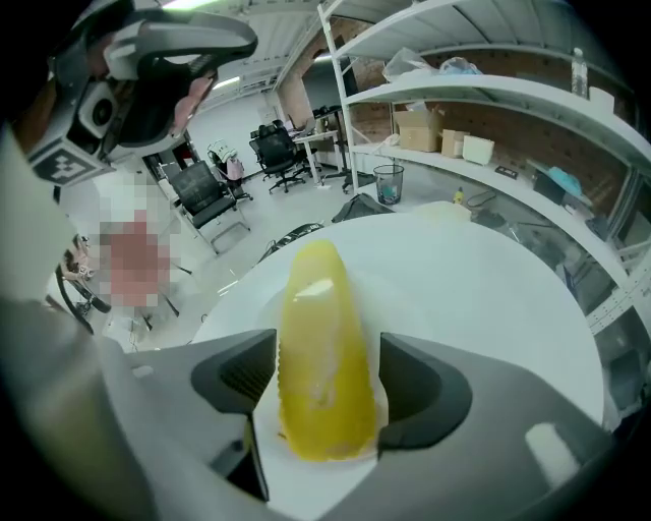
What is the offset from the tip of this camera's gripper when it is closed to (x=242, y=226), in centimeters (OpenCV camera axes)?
(-108.9, -46.4, 174.0)

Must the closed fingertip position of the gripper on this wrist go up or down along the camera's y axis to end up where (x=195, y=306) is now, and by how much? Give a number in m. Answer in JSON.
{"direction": "down", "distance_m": 0.372}

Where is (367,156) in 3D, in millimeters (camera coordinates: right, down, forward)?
(566, -1386, 1832)

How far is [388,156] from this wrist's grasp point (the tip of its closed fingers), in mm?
1169

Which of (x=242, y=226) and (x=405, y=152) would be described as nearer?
(x=405, y=152)

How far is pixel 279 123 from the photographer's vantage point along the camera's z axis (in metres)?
2.026

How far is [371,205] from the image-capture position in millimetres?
1243

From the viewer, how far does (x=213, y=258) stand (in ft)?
4.863

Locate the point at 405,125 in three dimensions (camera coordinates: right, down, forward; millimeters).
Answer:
(472, -788, 684)

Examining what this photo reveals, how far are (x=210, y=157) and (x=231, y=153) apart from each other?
35.8 centimetres

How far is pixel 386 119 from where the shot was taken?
1.262 m

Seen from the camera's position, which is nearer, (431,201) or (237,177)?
(431,201)

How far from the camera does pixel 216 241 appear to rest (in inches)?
68.79

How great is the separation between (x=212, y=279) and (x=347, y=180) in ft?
6.212

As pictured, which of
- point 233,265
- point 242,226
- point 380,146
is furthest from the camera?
point 242,226

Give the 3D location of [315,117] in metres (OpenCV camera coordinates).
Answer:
(-0.143, -1.937, 1.678)

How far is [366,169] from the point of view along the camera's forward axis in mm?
1973

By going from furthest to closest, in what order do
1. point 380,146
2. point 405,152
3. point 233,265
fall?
1. point 233,265
2. point 380,146
3. point 405,152

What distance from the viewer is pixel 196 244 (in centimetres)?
185.8

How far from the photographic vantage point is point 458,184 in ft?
3.216

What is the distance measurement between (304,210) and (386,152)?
109.6 centimetres

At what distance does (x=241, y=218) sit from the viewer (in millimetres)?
2021

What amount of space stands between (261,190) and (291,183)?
65.5cm

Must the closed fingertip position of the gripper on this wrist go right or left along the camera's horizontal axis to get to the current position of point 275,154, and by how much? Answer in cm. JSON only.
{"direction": "left", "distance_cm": 83.6}

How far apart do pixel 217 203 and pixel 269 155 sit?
4.453 feet

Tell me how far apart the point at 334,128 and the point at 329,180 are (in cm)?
84.7

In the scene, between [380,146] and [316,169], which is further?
[316,169]
